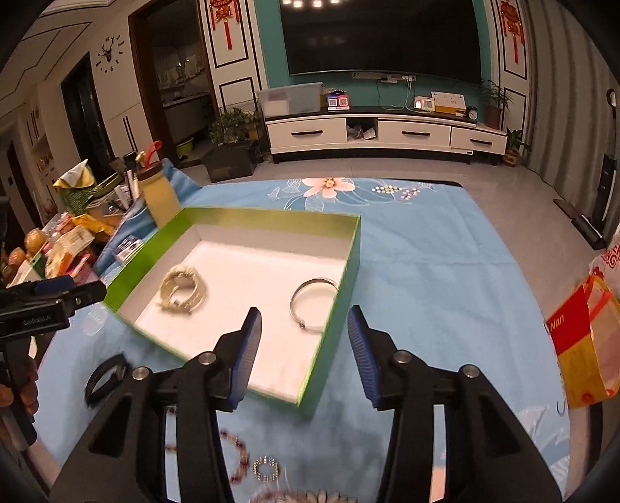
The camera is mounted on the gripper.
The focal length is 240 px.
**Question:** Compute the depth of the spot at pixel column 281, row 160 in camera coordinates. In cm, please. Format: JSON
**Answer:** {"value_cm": 186.2}

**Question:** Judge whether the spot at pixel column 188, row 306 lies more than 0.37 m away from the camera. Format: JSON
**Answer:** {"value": false}

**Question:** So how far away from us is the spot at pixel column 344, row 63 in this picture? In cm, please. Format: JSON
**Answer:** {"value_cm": 142.5}

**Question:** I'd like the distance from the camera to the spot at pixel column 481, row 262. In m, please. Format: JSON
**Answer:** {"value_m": 0.273}

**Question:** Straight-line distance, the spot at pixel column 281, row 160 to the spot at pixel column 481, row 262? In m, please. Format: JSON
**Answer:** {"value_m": 1.821}

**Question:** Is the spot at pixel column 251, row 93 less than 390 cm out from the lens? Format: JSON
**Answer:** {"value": true}

